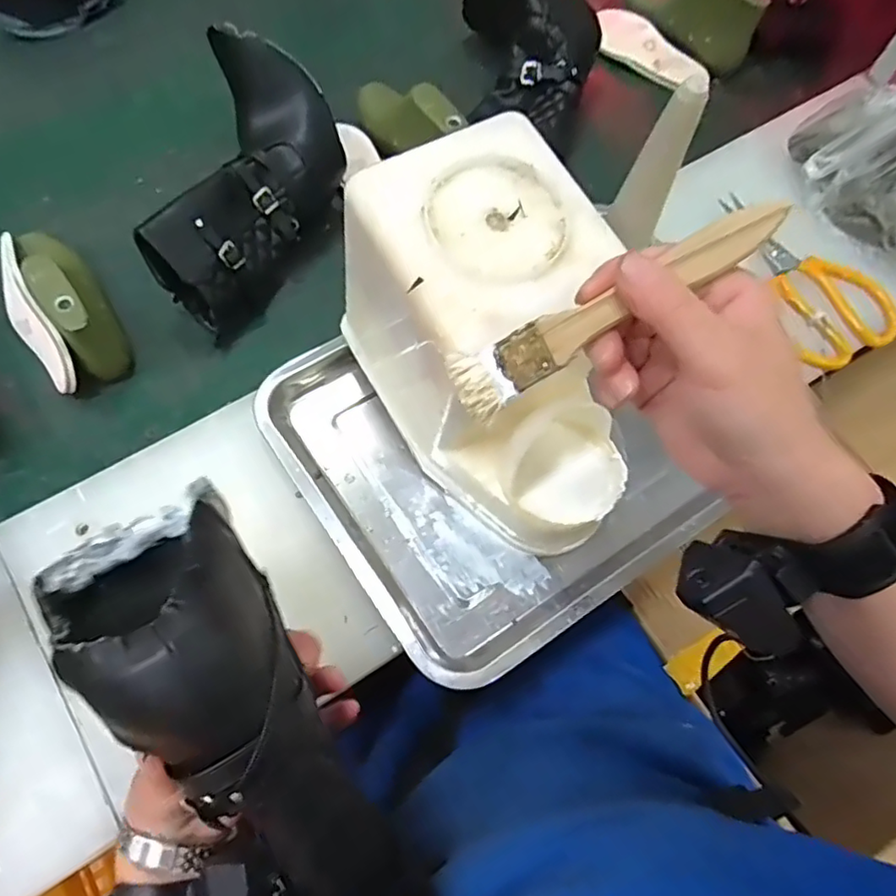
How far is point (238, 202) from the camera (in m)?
0.48
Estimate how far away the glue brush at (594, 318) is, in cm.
23.5
